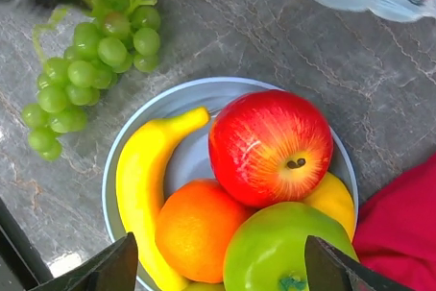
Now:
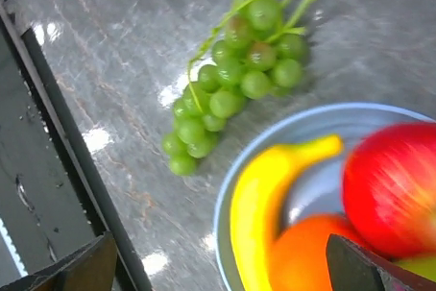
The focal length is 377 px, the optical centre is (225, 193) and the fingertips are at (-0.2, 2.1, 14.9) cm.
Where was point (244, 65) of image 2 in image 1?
[101, 36]
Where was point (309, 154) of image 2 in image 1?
[181, 126]
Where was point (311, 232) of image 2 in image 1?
[190, 197]
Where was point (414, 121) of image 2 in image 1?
[265, 91]
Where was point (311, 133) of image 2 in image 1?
[182, 108]
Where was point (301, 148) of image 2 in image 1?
[173, 122]
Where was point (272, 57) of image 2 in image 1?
[125, 24]
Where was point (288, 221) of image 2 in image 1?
[170, 190]
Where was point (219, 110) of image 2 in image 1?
[78, 79]
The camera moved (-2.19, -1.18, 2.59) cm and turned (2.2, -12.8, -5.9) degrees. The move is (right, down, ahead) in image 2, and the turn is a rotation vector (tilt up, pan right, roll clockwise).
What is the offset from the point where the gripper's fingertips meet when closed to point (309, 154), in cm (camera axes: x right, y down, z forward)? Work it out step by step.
In image 1: (181, 126)
Lens distortion: small
Without the rotation = (181, 126) rotated by (-2.2, 12.8, 5.9) degrees = (272, 141)
Shift in x = 272 - 309 = -37 px
Pixels from centre = 272 - 225 = 47 px
Depth = (focal length · move right - pixels from centre · move ahead) / shift = (377 · (-2.19) - 47 · 2.59) / (-37) = (-825.63 - 121.73) / (-37) = -947.36 / (-37) = 25.6 cm
Right of the camera = (x - centre x) · depth / focal length = (309 - 225) · 25.6 / 377 = 5.7 cm
Down from the camera = (y - centre y) · depth / focal length = (154 - 193) · 25.6 / 377 = -2.6 cm
From the fingertips = (right, down, depth) - fingertips = (5.7, -2.6, 25.6) - (-0.2, 2.1, 14.9) = (5.9, -4.7, 10.7) cm
Would closing now pinch that exact spot? no
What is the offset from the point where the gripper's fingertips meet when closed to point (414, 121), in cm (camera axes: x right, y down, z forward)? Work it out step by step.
In image 1: (265, 91)
Lens distortion: small
Without the rotation = (265, 91) rotated by (-2.2, 12.8, 5.9) degrees = (363, 111)
Shift in x = 363 - 414 = -51 px
Pixels from centre = 363 - 225 = 138 px
Depth = (focal length · move right - pixels from centre · move ahead) / shift = (377 · (-2.19) - 138 · 2.59) / (-51) = (-825.63 - 357.42) / (-51) = -1183.05 / (-51) = 23.2 cm
Right of the camera = (x - centre x) · depth / focal length = (414 - 225) · 23.2 / 377 = 11.6 cm
Down from the camera = (y - centre y) · depth / focal length = (121 - 193) · 23.2 / 377 = -4.4 cm
From the fingertips = (right, down, depth) - fingertips = (11.6, -4.4, 23.2) - (-0.2, 2.1, 14.9) = (11.8, -6.5, 8.3) cm
Would closing now pinch that exact spot? no
